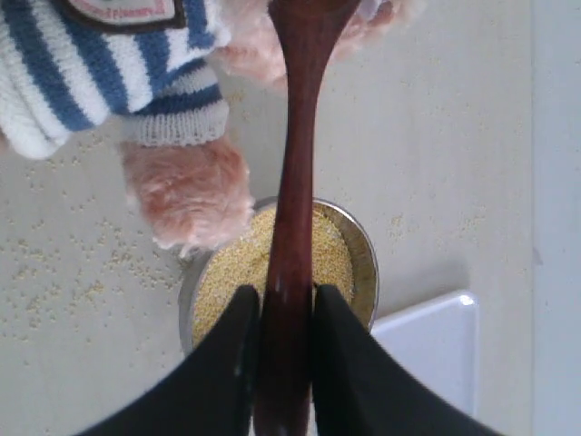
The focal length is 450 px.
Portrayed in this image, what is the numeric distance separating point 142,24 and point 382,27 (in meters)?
0.096

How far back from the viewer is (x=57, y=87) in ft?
0.461

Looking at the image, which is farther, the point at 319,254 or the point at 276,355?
the point at 319,254

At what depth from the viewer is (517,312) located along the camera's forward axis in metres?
0.543

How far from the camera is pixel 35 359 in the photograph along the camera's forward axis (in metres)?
0.263

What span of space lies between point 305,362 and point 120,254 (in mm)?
212

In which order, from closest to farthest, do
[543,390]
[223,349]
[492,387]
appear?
[223,349] < [492,387] < [543,390]

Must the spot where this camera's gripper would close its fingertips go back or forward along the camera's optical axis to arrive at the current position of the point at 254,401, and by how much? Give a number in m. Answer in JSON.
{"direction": "back", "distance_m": 0.022}

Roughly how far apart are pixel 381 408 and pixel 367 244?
0.787ft

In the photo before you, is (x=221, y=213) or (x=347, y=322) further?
(x=221, y=213)

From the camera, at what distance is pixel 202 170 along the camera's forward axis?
0.172m

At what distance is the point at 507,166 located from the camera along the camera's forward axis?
0.499 metres

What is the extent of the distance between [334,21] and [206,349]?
10.2 cm

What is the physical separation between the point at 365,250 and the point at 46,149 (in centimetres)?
20.7

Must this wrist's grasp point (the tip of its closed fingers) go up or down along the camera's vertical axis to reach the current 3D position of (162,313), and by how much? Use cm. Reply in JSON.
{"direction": "down", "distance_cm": 4.5}

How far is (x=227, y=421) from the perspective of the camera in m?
0.061

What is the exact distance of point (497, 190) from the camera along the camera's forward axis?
492mm

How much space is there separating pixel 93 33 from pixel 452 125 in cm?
37.6

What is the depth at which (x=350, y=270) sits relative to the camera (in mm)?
321

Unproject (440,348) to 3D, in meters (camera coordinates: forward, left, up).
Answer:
(0.468, -0.158, -0.155)

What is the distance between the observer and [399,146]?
0.405 m

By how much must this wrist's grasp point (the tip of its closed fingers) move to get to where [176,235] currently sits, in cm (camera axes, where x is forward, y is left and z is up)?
(5.4, 4.3, 1.8)

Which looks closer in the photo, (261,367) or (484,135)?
(261,367)

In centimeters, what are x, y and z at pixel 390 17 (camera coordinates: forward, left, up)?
(18.4, -4.2, 7.4)

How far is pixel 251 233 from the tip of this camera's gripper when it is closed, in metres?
0.161

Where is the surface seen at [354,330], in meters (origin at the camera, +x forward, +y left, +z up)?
(0.092, -0.014, -0.027)

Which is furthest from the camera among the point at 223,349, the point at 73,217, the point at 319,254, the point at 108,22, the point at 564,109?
the point at 564,109
